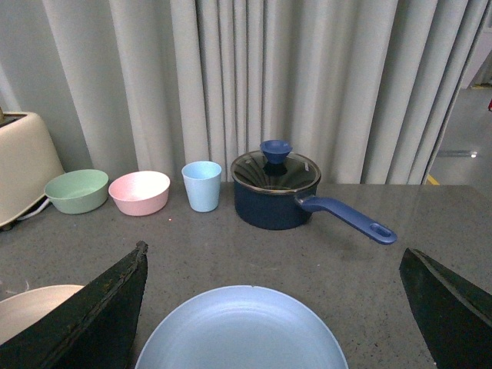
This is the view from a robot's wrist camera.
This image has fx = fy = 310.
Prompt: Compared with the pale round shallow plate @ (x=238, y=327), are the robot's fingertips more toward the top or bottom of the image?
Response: top

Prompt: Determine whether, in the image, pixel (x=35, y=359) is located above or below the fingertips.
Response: below

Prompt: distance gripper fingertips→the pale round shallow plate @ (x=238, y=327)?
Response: 31.8 cm

